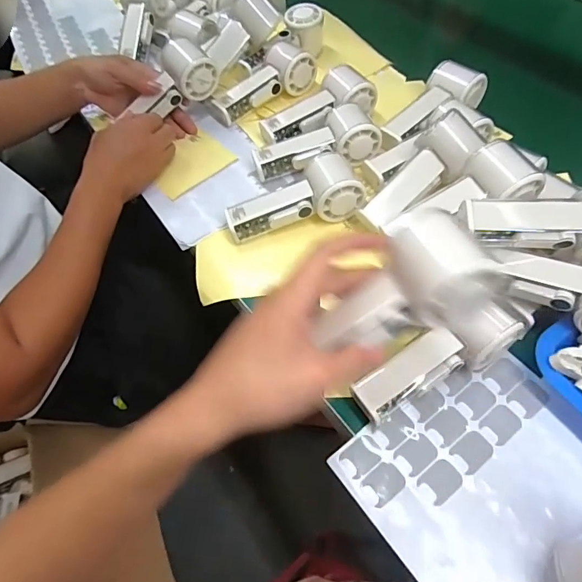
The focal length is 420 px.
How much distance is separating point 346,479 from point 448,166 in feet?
1.086

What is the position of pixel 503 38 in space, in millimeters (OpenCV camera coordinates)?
(431, -512, 857)

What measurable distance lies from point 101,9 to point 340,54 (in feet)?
1.547

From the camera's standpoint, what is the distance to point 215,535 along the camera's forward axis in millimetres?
1015

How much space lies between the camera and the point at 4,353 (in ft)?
1.209

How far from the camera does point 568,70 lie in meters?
0.789

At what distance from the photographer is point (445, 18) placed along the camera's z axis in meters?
0.961

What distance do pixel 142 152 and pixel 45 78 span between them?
0.188m

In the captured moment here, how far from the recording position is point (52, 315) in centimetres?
40.8

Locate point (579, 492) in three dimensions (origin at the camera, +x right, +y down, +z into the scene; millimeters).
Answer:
(226, 157, 333)

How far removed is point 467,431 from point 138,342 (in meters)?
0.459

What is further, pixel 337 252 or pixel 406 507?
pixel 406 507

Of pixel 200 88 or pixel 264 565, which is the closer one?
pixel 200 88

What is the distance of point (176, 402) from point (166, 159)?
388mm

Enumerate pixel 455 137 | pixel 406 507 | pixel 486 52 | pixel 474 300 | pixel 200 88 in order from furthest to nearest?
1. pixel 486 52
2. pixel 200 88
3. pixel 455 137
4. pixel 406 507
5. pixel 474 300

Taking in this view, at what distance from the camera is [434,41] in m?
0.980

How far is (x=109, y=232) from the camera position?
1.569 ft

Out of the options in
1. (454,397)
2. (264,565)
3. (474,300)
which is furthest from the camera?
(264,565)

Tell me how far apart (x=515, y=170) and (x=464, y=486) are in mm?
281

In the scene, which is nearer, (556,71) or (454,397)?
(454,397)

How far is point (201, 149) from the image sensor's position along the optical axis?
569 mm

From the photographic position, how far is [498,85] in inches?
35.57

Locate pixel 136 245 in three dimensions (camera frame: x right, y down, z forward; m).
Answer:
(-0.222, -0.066, 0.611)
